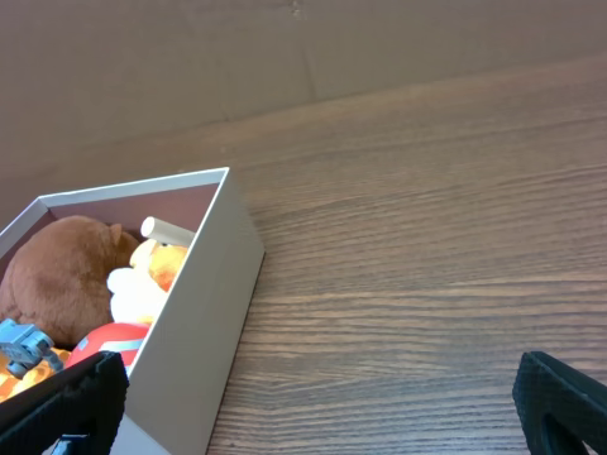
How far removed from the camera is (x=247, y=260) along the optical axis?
0.34m

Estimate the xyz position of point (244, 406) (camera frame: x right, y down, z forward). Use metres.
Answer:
(-0.038, 0.116, 0.268)

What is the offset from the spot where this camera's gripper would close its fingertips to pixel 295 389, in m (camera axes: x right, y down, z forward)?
(-0.008, 0.071, 0.172)

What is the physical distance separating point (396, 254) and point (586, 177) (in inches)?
7.15

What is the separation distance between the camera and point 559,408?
0.07m

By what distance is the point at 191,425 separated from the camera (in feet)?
0.78

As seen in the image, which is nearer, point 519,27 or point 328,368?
point 328,368

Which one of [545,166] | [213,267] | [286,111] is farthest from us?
[286,111]

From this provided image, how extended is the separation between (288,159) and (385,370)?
0.30 meters

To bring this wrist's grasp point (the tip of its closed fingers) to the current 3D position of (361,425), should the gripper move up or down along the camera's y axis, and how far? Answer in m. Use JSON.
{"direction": "down", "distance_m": 0.081}

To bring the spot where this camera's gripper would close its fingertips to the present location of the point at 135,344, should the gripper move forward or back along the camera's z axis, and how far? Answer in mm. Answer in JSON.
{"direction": "forward", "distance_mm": 122}

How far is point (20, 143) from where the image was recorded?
0.73 meters

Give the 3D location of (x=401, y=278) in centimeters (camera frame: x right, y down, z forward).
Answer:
(7.6, 3.9, 31.5)

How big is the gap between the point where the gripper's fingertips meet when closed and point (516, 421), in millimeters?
181

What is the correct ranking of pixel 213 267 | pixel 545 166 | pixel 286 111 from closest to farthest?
pixel 213 267
pixel 545 166
pixel 286 111

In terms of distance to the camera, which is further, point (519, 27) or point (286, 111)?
point (286, 111)

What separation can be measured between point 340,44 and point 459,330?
1.414ft

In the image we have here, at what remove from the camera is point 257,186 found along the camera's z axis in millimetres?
473

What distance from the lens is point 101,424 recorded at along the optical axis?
89mm

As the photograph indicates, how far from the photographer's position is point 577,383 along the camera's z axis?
7.2cm

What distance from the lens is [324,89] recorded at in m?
0.60

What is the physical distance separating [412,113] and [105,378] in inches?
19.36

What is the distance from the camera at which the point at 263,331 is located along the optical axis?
0.31m

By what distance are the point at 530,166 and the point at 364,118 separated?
0.22 metres

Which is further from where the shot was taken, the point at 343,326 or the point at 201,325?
the point at 343,326

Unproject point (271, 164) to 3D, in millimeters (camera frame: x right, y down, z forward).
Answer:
(-39, -77, 503)

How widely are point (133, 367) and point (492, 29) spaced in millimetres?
560
